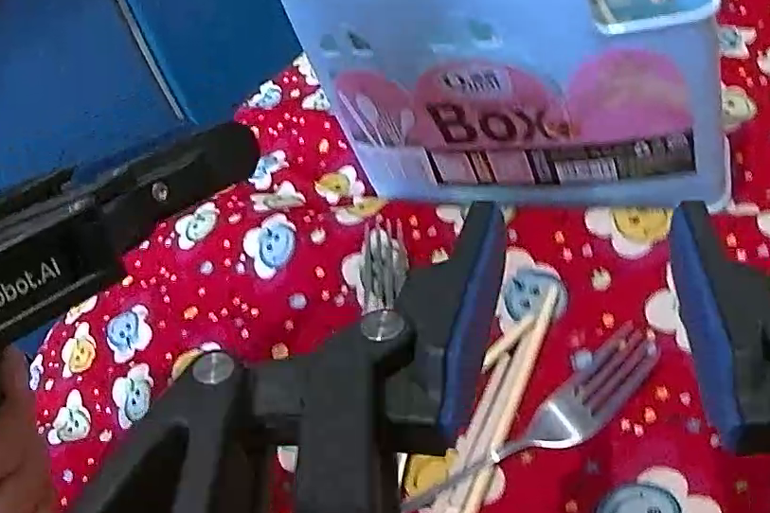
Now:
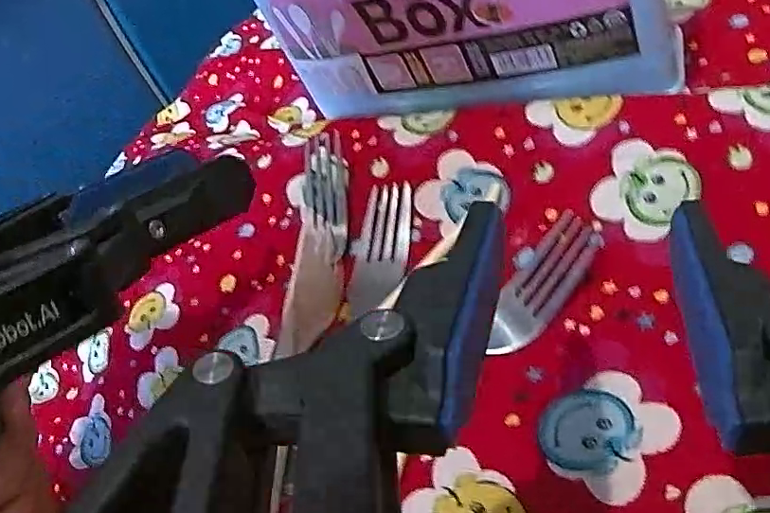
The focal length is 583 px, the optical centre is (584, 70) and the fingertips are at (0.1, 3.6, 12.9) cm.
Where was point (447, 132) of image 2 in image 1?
[507, 231]
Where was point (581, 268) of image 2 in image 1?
[638, 377]
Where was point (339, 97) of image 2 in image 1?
[396, 180]
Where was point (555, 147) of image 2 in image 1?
[613, 256]
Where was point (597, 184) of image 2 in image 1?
[651, 295]
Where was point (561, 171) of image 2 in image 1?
[618, 280]
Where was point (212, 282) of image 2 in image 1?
[262, 348]
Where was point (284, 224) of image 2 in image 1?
[339, 302]
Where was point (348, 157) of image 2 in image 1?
[408, 244]
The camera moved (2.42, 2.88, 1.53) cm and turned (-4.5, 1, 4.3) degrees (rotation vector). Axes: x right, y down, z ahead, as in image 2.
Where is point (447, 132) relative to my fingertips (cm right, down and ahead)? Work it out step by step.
Same point in image 1: (507, 231)
Lens distortion: small
With the camera's turn undone = (507, 231) rotated by (4.5, -1, -4.3) degrees = (509, 189)
Disparity in x = 509 − 447 = 62 px
Pixels from centre = 509 − 584 = -75 px
Depth = (focal length × move right − pixels from centre × move ahead) ÷ disparity = (583 × 2.42 − (-75) × 1.53) ÷ 62 = (1410.86 − (-114.75)) ÷ 62 = 1525.61 ÷ 62 = 24.6 cm
Right of the camera ≈ -5.9 cm
Down from the camera ≈ 2.7 cm
Offset = (right, down, depth) − fingertips = (-5.9, 2.7, 24.6) − (0.1, 3.6, 12.9) = (-6.0, -0.9, 11.7) cm
Between the fingers? no
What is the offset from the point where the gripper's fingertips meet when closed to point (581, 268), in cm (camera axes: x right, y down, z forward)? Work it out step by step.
Same point in image 1: (638, 377)
Lens distortion: too large to triangulate
Estimated depth ≈ 18.0 cm
Right of the camera ≈ -0.1 cm
Down from the camera ≈ 6.4 cm
Offset = (right, down, depth) − fingertips = (-0.1, 6.4, 18.0) − (0.1, 3.6, 12.9) = (-0.2, 2.8, 5.1) cm
Between the fingers? no
